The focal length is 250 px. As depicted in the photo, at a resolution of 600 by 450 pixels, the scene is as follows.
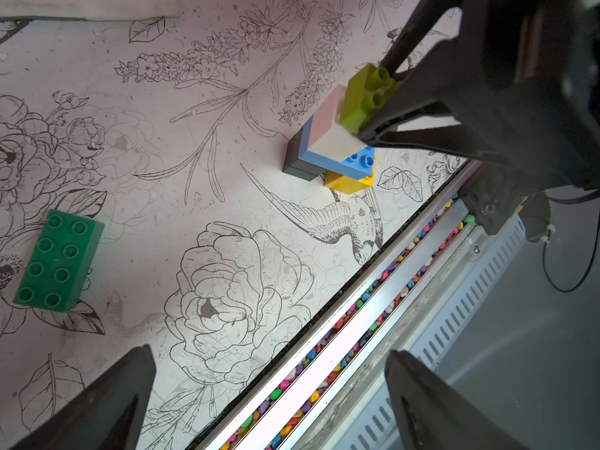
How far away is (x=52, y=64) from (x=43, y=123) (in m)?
0.048

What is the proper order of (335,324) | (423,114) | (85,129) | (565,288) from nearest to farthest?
(423,114) < (85,129) < (335,324) < (565,288)

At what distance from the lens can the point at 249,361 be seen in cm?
22.3

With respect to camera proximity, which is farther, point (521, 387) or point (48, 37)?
point (521, 387)

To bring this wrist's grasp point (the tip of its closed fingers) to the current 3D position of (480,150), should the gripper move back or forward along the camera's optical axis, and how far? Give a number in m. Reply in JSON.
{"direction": "forward", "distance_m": 0.044}

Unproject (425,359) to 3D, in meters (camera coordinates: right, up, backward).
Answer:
(0.134, -0.137, -0.294)

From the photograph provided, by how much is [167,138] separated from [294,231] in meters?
0.143

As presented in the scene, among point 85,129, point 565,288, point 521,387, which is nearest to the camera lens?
point 85,129

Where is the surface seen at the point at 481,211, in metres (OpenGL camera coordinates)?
(0.225, 0.017, -0.346)

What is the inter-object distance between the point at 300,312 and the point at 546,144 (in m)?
0.203

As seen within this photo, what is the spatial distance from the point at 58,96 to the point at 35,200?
8.2 centimetres

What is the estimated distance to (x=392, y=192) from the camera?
30.8 centimetres

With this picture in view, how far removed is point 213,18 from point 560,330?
22.46 inches

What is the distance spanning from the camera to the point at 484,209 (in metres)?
0.348

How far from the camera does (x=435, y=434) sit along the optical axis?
7.6 centimetres

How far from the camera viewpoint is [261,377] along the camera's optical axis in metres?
0.229

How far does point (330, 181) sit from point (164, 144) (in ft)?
0.529

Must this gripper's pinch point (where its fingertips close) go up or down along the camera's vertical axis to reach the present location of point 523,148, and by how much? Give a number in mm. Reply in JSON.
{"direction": "up", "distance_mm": 75}

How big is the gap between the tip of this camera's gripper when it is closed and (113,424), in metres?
0.052

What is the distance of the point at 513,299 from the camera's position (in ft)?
1.186

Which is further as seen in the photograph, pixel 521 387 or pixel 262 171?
pixel 521 387

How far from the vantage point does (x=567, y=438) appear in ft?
1.205

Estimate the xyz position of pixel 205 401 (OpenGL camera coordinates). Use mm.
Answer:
(-80, -139, -206)

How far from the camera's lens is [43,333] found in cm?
16.6

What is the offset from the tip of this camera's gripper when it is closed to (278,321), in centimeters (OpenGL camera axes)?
(-1.1, -3.6, -14.2)

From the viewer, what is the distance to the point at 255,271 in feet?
0.767

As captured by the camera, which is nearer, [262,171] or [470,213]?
[262,171]
